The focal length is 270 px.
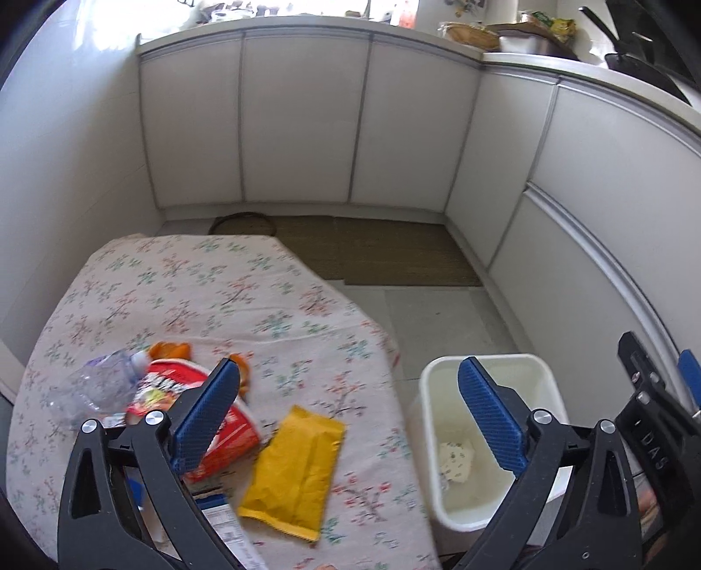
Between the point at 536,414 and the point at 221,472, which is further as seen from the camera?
the point at 221,472

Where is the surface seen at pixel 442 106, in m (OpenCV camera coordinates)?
(0.317, -0.624, 0.743)

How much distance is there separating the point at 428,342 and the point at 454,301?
0.204 meters

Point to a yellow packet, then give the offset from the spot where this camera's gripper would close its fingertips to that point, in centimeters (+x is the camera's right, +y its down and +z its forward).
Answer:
(294,469), offset (-5.1, 13.0, 6.9)

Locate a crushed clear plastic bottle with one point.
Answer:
[97,390]

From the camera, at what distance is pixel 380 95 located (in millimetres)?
714

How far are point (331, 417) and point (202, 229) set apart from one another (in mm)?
942

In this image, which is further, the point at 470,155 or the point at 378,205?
the point at 378,205

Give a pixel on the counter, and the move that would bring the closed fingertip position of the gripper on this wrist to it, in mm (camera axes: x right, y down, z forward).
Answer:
(228, 290), offset (-178, -30, 237)

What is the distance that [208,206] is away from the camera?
93.8cm

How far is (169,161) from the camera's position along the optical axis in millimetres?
755

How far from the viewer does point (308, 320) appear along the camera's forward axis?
357mm

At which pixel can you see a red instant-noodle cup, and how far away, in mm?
(224, 443), 185 mm

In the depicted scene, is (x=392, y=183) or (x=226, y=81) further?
(x=392, y=183)

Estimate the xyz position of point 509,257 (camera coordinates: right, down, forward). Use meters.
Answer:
(0.452, -0.085, 0.670)

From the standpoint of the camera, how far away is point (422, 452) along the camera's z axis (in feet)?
0.831

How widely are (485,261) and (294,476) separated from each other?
805 millimetres

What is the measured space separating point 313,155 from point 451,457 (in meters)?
0.941

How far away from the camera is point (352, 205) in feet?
3.354

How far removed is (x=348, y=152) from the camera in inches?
33.58

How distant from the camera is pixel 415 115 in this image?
76.9 centimetres
